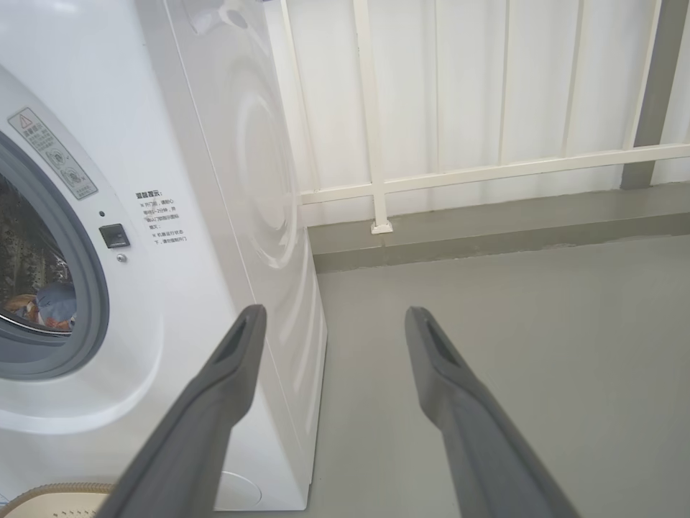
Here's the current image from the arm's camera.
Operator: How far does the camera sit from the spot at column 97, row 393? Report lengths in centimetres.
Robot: 41.6 centimetres
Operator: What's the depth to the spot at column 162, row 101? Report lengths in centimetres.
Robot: 25.8 centimetres
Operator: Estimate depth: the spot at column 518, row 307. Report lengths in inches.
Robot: 35.8 inches
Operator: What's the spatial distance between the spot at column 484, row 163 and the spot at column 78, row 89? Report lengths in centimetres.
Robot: 120.7 centimetres
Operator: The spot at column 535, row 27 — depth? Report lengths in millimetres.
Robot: 1074 millimetres
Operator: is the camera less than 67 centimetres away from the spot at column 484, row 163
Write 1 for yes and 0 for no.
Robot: 0
